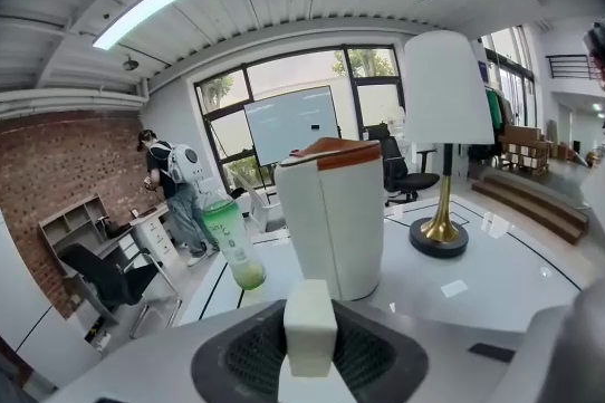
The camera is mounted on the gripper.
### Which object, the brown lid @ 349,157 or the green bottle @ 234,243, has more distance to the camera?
The green bottle

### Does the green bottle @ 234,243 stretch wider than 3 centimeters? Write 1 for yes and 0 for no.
1

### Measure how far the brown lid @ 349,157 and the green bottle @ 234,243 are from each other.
Roughly 22.4 centimeters

